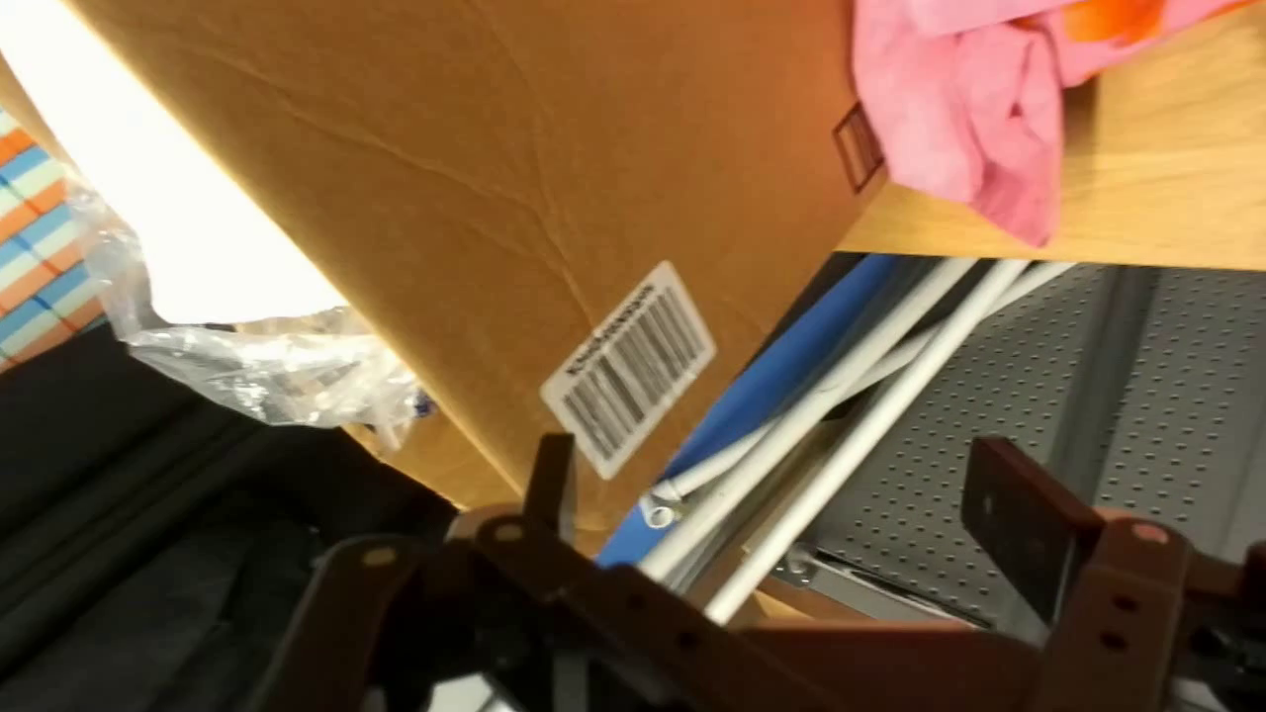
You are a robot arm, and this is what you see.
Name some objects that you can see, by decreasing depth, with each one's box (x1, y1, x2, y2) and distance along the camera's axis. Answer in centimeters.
- white metal tube: [652, 262, 1077, 501], 113.4 cm
- grey perforated metal panel: [812, 265, 1110, 622], 97.6 cm
- grey perforated metal panel: [1096, 270, 1266, 558], 94.2 cm
- white metal tube: [640, 258, 975, 580], 82.4 cm
- black fabric bag: [0, 328, 453, 712], 48.7 cm
- clear plastic bag: [67, 174, 430, 450], 38.8 cm
- pink cloth: [854, 0, 1244, 246], 31.0 cm
- brown cardboard box: [66, 0, 882, 532], 23.8 cm

